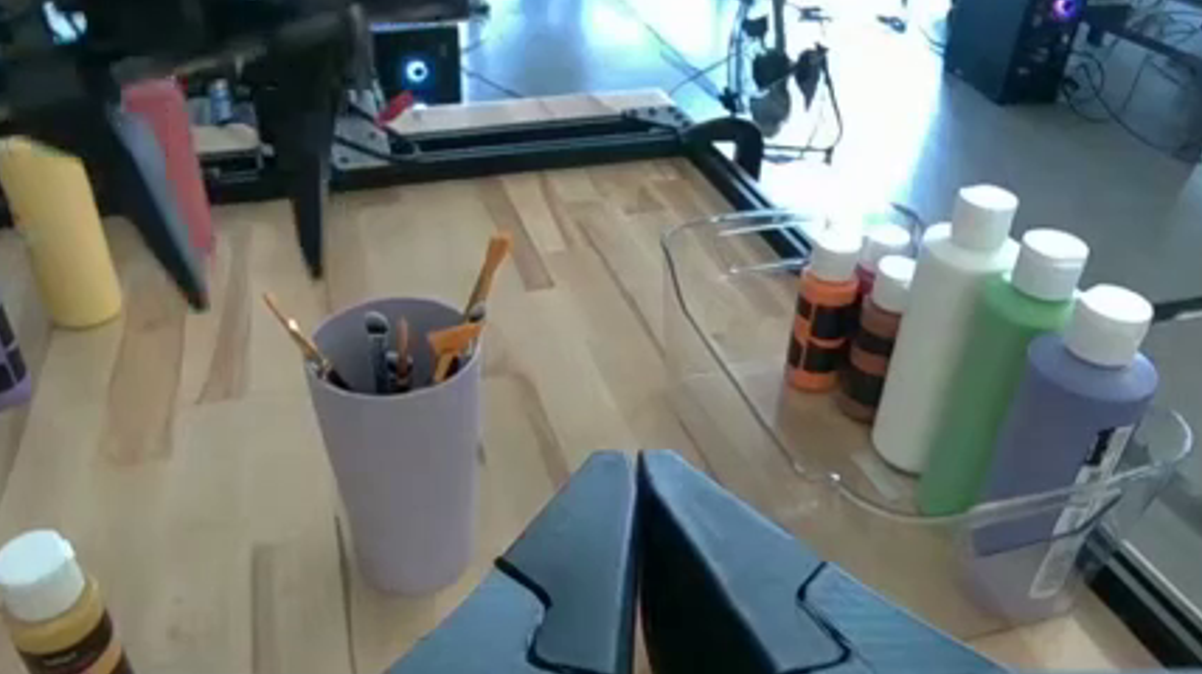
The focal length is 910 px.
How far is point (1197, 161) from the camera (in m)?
2.860
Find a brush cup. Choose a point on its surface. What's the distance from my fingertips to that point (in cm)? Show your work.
Where the fingertips would meet: pixel (653, 496), depth ≈ 10.9 cm
Brush cup: pixel (397, 445), depth ≈ 37.9 cm
Ahead = object depth − fingertip depth = 37.9 − 10.9 = 27.0 cm
Right of the fingertips ≈ -8.0 cm
Down from the fingertips ≈ 2.5 cm
Total distance = √(ahead² + right² + down²) = √(27.0² + (-8.0)² + 2.5²) = 28.3 cm
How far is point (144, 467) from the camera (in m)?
0.513
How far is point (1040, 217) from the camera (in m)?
2.534
